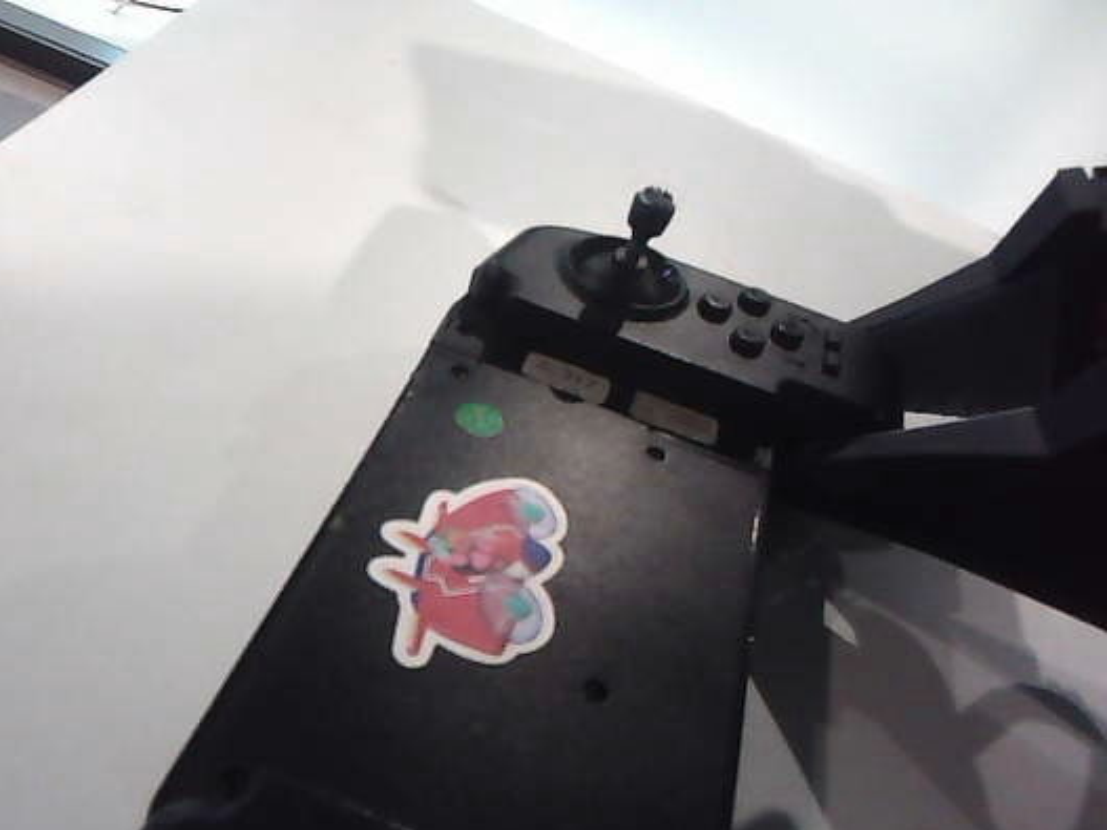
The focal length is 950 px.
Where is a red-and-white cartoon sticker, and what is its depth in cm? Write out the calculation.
Position in the image: (475, 572)
Endpoints: (368, 575), (559, 570)
Size in pixels = √((559 − 368)² + (575 − 570)²) = 191 px
True size ≈ 3.5 cm
Depth = focal length × true size / size in pixels = 950 × 3.5 / 191 = 17.4 cm
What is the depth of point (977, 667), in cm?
22.9
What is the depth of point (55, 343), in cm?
21.7
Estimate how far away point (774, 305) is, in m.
0.234
